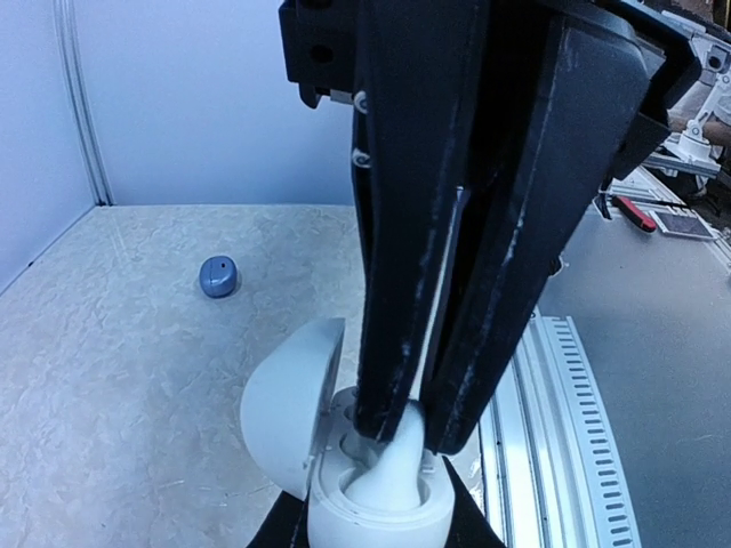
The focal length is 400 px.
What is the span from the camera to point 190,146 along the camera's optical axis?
69.7 centimetres

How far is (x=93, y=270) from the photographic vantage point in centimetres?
52.0

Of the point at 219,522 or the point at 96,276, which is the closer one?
the point at 219,522

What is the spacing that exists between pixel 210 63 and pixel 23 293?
1.628 ft

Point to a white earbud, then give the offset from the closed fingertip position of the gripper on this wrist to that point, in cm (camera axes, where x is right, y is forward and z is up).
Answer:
(394,474), offset (0.3, -3.4, 1.8)

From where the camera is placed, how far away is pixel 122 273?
51.0cm

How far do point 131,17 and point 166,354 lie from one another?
0.615 m

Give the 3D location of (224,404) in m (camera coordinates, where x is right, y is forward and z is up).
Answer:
(-0.132, 0.345, -0.120)

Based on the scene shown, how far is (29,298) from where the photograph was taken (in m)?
0.461

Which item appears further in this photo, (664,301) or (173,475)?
(664,301)

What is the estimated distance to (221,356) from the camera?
1.288 feet

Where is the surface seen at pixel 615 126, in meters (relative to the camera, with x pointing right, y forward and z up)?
(0.036, 0.048, 0.022)

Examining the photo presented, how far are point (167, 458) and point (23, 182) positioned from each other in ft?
1.975

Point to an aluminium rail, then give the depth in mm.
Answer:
(560, 434), 310 mm

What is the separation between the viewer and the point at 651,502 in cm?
24.1

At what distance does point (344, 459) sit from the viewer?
0.217ft

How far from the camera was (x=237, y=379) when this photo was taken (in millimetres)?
369

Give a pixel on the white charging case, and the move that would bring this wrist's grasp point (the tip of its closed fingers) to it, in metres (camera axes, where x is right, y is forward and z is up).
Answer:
(332, 504), offset (-0.007, -0.037, 0.014)

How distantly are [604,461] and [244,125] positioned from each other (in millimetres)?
715
